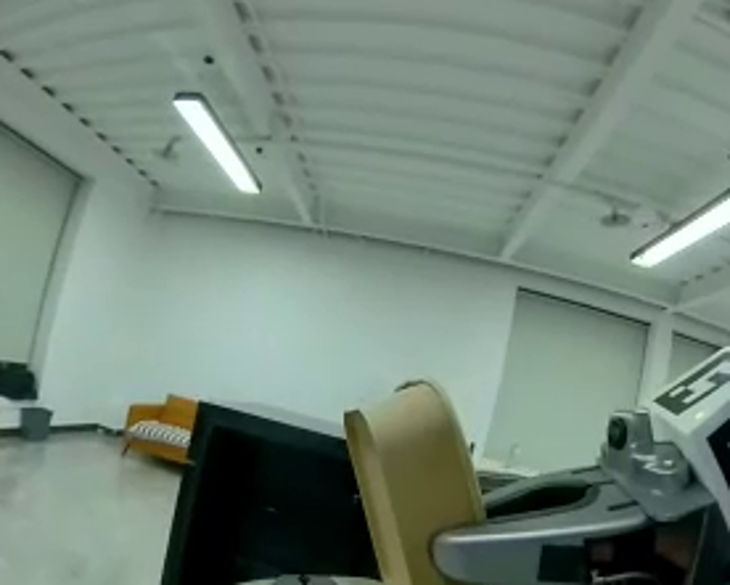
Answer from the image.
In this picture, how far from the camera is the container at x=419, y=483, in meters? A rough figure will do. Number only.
0.2
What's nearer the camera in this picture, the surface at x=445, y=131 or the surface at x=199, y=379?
surface at x=445, y=131
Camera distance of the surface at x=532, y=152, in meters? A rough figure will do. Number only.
2.7
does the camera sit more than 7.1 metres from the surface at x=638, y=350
no
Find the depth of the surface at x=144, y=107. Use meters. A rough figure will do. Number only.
3.0
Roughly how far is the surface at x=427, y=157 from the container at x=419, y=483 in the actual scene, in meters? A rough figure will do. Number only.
3.2
